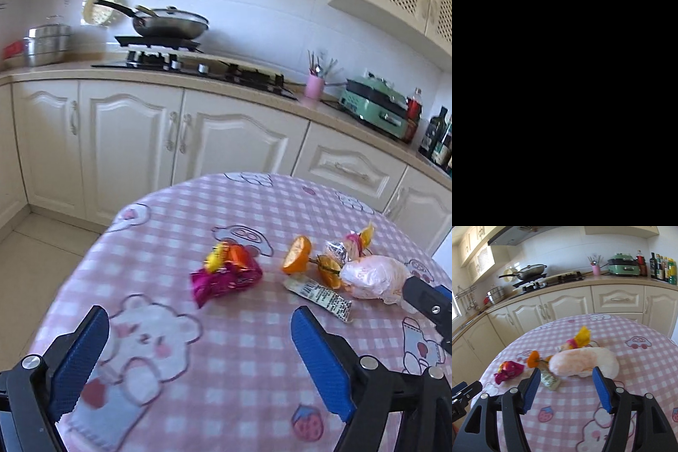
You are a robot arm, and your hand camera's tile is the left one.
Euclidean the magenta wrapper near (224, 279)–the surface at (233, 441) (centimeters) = 12.6
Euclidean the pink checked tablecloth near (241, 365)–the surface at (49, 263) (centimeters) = 112.4
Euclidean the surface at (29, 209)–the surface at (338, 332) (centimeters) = 149.7
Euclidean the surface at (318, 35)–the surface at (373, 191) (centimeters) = 82.1
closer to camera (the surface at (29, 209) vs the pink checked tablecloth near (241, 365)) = pink checked tablecloth near (241, 365)
